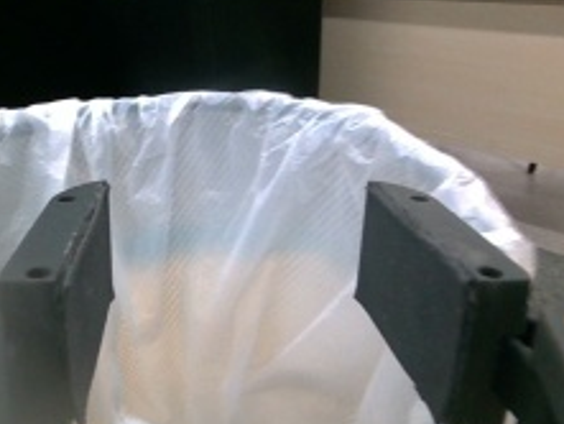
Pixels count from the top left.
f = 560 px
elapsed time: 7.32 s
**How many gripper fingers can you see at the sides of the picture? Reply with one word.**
Two

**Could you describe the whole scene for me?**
Two dark grey gripper fingers reach in from the left and right, in front of a round container lined with a thin white plastic bag. The bag is folded over the rim, and the mesh-like side of the container shows faintly through it. Behind it are a black area on the left and a pale beige surface on the right.

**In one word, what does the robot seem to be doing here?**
Disposing

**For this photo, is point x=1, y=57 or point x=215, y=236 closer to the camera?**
Point x=215, y=236.

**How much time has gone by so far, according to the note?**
The elapsed time is 7.32 s.

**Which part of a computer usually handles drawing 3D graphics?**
The graphics card (GPU)

